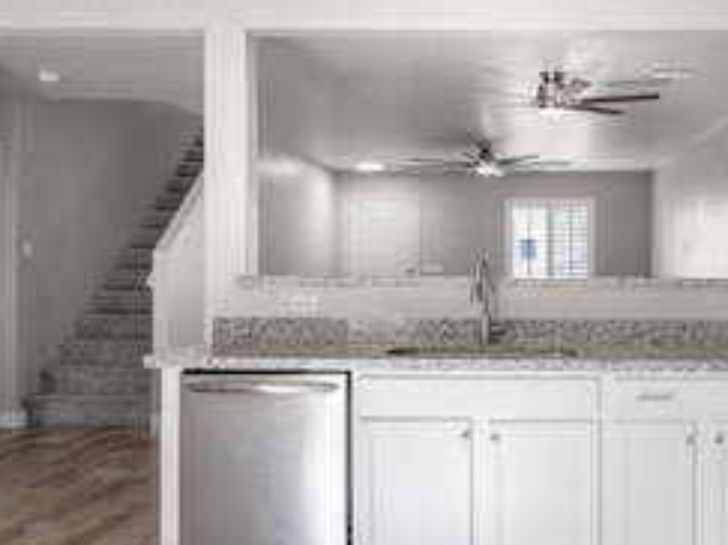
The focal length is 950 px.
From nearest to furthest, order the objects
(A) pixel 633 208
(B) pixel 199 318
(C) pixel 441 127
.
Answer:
(B) pixel 199 318 → (C) pixel 441 127 → (A) pixel 633 208

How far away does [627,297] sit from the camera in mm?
3814

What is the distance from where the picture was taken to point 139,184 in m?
8.98

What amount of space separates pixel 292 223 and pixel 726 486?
8.02 meters

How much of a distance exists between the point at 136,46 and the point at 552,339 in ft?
9.70

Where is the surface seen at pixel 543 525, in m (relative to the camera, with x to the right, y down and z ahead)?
(0.65, 0.90, 3.33)

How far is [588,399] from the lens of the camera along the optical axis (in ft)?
10.8

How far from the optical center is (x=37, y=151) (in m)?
7.48

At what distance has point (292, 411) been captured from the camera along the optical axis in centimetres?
347

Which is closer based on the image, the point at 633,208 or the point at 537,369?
the point at 537,369

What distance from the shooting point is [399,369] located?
3429mm

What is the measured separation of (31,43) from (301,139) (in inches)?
171

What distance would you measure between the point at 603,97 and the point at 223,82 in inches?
149

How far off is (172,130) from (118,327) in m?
2.40

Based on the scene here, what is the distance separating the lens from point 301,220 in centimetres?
1133

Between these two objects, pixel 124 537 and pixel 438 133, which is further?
pixel 438 133

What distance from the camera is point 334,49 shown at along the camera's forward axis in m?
5.62

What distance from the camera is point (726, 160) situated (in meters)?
8.57

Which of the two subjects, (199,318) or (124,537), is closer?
(124,537)

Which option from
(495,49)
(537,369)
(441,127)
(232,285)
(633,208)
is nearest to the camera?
(537,369)

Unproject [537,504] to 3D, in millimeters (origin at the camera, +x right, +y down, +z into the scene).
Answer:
(624, 824, 3337)

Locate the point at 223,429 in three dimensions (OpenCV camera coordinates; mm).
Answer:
(-471, 554, 3525)

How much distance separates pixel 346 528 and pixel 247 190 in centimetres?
148
